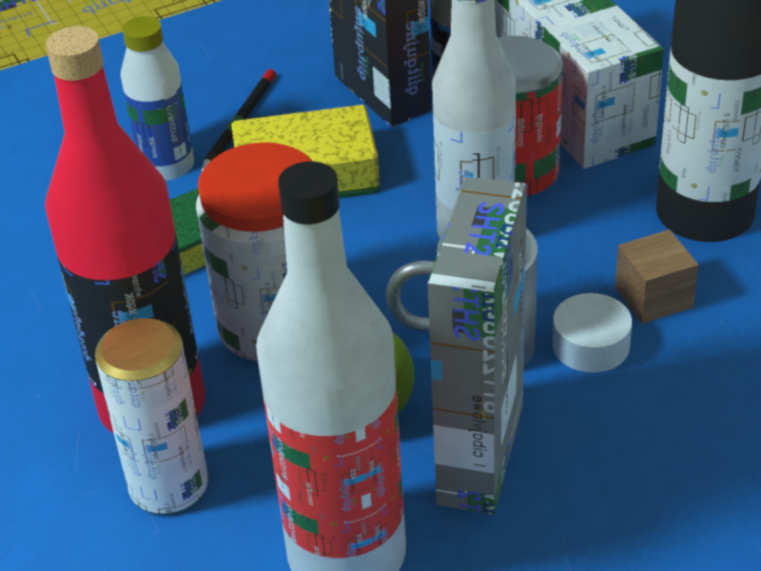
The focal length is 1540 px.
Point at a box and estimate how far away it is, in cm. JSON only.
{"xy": [478, 342], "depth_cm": 89.2}
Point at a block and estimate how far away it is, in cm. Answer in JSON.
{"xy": [655, 276], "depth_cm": 109.2}
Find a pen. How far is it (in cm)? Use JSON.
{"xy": [240, 115], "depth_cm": 131.3}
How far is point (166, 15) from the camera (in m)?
2.958
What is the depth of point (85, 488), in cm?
102.9
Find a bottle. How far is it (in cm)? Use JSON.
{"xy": [155, 98], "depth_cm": 121.2}
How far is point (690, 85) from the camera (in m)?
1.094
